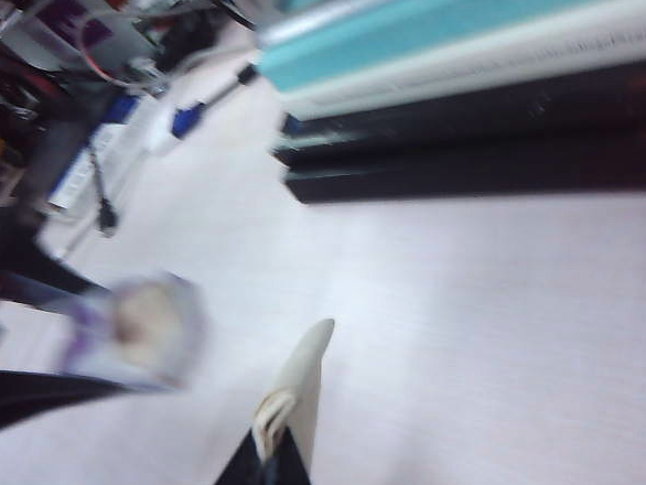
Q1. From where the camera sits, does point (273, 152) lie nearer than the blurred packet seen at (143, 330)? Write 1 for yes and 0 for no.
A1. 0

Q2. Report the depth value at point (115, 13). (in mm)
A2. 702 millimeters, roughly.

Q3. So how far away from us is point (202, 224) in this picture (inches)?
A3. It's about 17.7 inches away.

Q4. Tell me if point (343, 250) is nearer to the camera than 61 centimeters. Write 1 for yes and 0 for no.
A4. 1

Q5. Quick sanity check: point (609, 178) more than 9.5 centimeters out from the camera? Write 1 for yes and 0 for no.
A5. 1

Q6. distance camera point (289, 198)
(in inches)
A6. Close to 15.3 inches.

